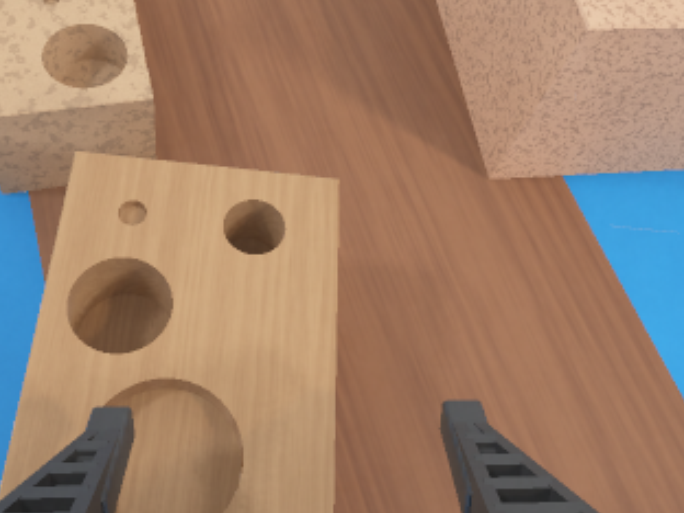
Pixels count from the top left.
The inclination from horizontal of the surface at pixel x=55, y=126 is 90 deg.
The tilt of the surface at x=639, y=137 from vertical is 0 deg.
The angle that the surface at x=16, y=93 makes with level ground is 0 deg.
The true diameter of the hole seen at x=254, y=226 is 2 centimetres.
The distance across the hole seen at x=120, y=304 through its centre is 3 centimetres.
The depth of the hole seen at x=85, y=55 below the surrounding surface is 2 centimetres.
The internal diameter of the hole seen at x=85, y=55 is 3 centimetres.
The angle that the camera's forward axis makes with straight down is 28 deg.
